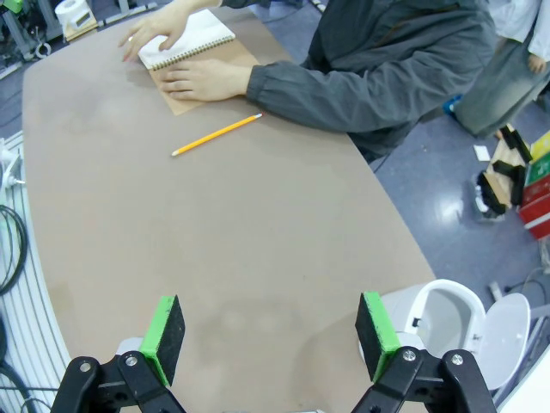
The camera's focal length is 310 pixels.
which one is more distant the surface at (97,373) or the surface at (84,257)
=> the surface at (84,257)
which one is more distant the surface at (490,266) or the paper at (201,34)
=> the surface at (490,266)
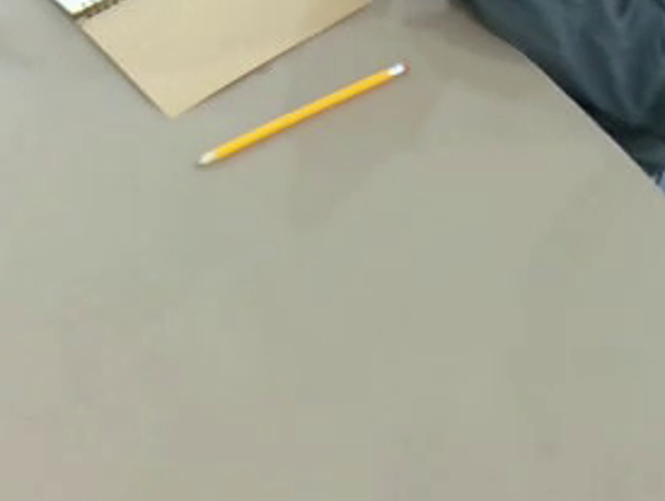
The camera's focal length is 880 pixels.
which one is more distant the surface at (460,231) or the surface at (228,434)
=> the surface at (460,231)
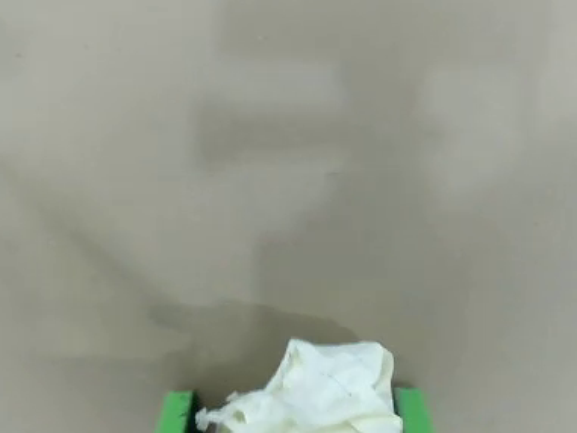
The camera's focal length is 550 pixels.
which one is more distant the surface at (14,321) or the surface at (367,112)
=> the surface at (14,321)
